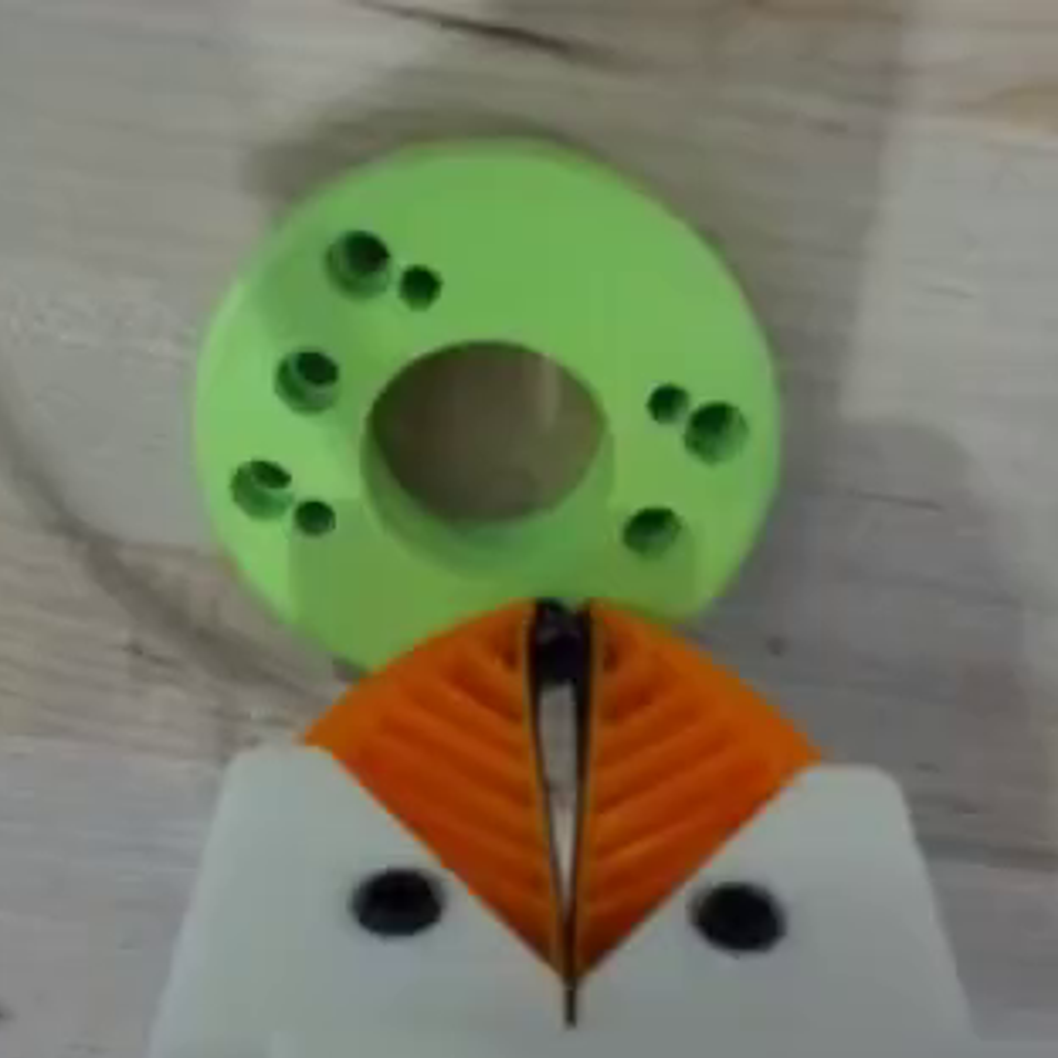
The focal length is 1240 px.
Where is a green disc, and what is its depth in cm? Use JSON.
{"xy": [473, 242], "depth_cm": 17.2}
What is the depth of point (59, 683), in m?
0.229
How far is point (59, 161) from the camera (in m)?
0.185
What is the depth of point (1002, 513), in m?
0.216
